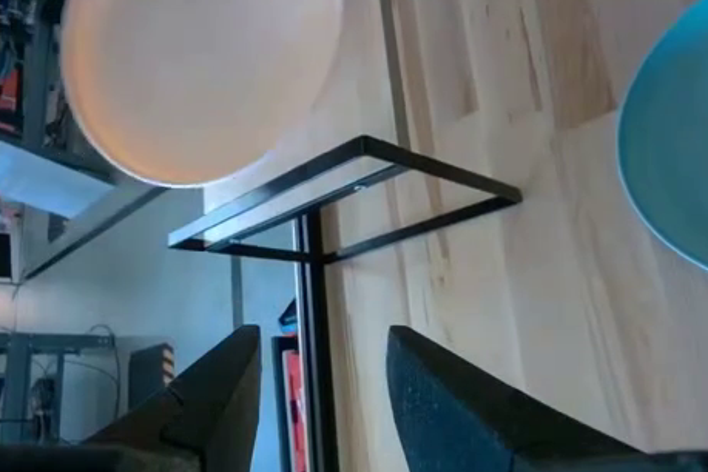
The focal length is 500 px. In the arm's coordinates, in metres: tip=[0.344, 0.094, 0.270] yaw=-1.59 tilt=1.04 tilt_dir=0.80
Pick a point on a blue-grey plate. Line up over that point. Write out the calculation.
Blue-grey plate: at (699, 110)
Going straight down, the gripper lands at: (695, 379)
Gap right in the image ≈ 0.033 m
Gap up in the image ≈ 0.151 m
Image right, in the arm's axes = (cos(yaw), sin(yaw)) = (cos(-1.59), sin(-1.59)) = (-0.019, -1.000)
Image up, in the arm's axes = (-sin(yaw), cos(yaw)) = (1.000, -0.019)
Move = gap right × image right + gap up × image up = 0.033 × (-0.019, -1.000) + 0.151 × (1.000, -0.019) = (0.150, -0.036) m
New position = tip + move = (0.344, 0.094) + (0.150, -0.036) = (0.494, 0.058) m
Length of the move = √(0.150² + (-0.036)²) = 0.154 m
Already lined up (within 0.02 m)? 0.154 ≥ 0.02, so no
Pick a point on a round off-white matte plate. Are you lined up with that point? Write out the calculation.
Round off-white matte plate: at (198, 56)
Going straight down, the gripper lands at: (695, 379)
Gap right in the image ≈ -0.160 m
Gap up in the image ≈ 0.198 m
Image right, in the arm's axes = (cos(yaw), sin(yaw)) = (cos(-1.59), sin(-1.59)) = (-0.019, -1.000)
Image up, in the arm's axes = (-sin(yaw), cos(yaw)) = (1.000, -0.019)
Move = gap right × image right + gap up × image up = -0.160 × (-0.019, -1.000) + 0.198 × (1.000, -0.019) = (0.201, 0.156) m
New position = tip + move = (0.344, 0.094) + (0.201, 0.156) = (0.545, 0.250) m
Length of the move = √(0.201² + 0.156²) = 0.254 m
Lined up (within 0.02 m)? 0.254 ≥ 0.02, so no
